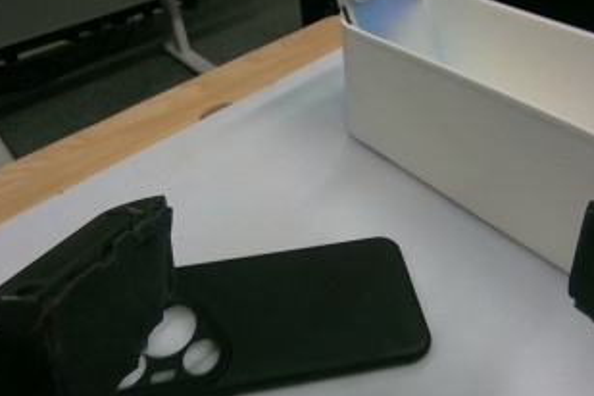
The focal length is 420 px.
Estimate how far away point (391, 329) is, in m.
0.211
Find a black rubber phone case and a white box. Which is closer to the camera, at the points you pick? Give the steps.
Black rubber phone case: pixel (308, 312), depth ≈ 21.8 cm
White box: pixel (543, 118), depth ≈ 19.6 cm
Compare the depths: 19.6 < 21.8
Answer: white box
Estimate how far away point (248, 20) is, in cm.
200.8
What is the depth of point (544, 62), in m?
0.274
